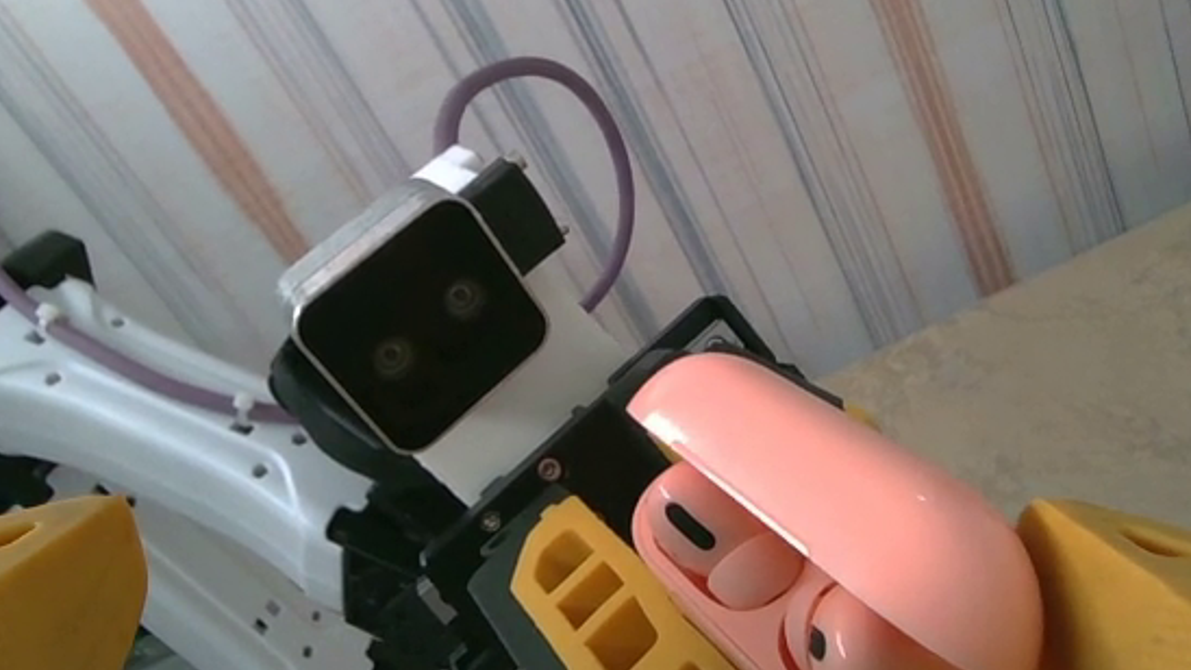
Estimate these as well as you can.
Question: Can you estimate how far the earbud near x=707, y=534 is from the lid near x=896, y=529? Answer in cm. Round it.
Answer: 3

Question: Between the earbud near x=707, y=534 and the lid near x=896, y=529, which is further from where the shot was taken?
Answer: earbud

Question: How long is the lid near x=896, y=529 from one end to the other? Answer in cm. Round it.
Answer: 5

Question: teleop here, will the lid near x=896, y=529 fit between the pads at 4 centimeters open? Reply YES or NO.
Answer: YES

